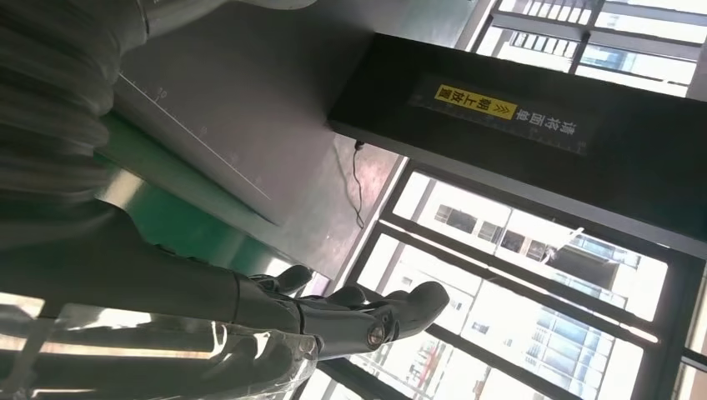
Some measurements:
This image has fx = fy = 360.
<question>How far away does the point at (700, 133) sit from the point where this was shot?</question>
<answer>0.331 metres</answer>
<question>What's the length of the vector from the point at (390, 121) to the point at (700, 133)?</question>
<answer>0.296 metres</answer>
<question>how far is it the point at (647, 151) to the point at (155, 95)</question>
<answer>0.427 metres</answer>
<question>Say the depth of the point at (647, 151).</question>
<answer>0.340 metres</answer>
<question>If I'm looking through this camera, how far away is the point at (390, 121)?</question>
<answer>0.425 metres</answer>
